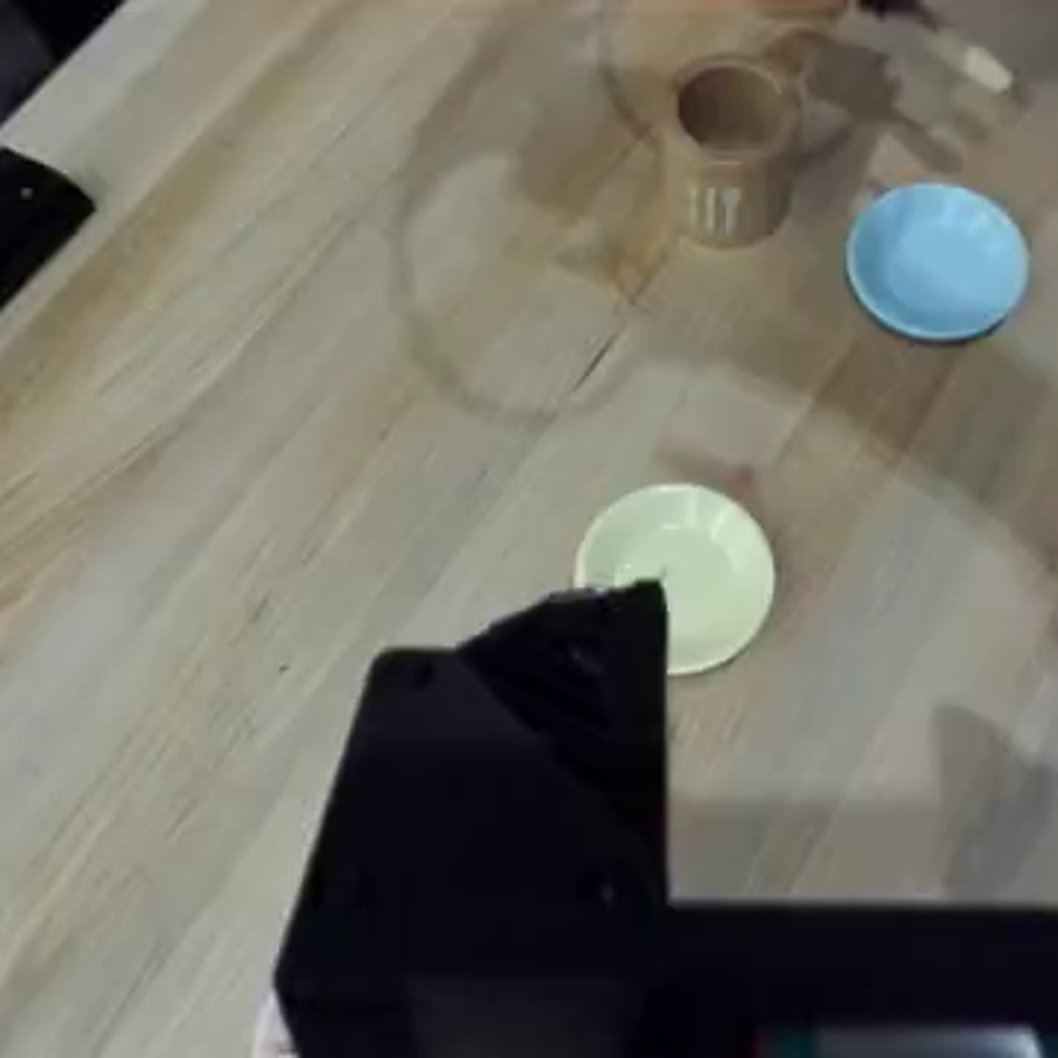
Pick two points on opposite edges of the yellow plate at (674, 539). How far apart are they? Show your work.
Real span ≈ 7.8 cm
Edges: (614, 504), (754, 635)
Apparent span = √((754 − 614)² + (635 − 504)²) = 192 px
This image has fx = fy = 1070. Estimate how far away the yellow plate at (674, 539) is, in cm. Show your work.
Distance from the camera = focal length × real span ÷ apparent span = 1070 × 7.8 ÷ 192 = 43.5 cm
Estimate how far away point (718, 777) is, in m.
0.41
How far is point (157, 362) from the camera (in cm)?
47.2
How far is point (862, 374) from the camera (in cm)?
46.5
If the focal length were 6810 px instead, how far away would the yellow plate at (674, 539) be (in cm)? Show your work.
Distance from the camera = focal length × real span ÷ apparent span = 6810 × 7.8 ÷ 192 = 276.7 cm
